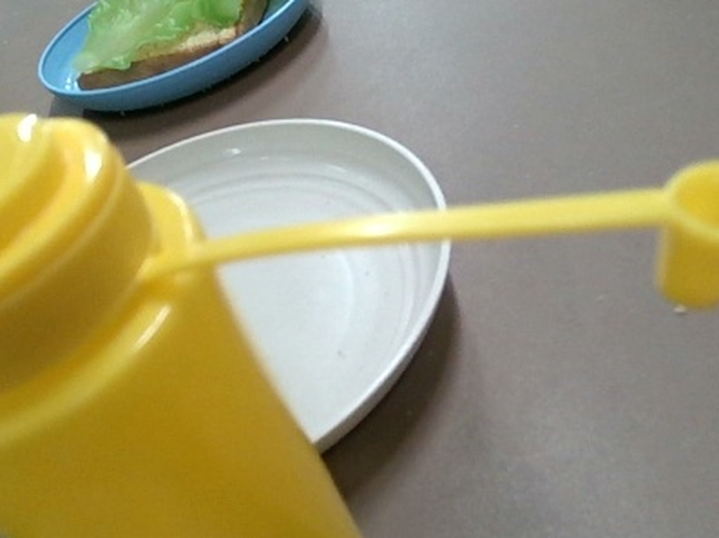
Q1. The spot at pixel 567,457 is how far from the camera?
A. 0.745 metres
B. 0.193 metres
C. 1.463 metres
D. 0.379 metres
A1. B

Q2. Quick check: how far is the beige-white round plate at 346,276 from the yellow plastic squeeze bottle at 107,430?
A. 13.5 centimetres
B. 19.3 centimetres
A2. B

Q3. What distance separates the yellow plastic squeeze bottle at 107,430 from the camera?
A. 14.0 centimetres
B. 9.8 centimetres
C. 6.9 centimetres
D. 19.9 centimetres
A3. C

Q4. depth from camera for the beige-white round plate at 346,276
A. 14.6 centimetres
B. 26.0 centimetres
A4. B

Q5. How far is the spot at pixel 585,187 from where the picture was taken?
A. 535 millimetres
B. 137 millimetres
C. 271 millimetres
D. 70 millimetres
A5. C

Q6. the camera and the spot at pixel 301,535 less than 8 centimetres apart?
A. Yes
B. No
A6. B

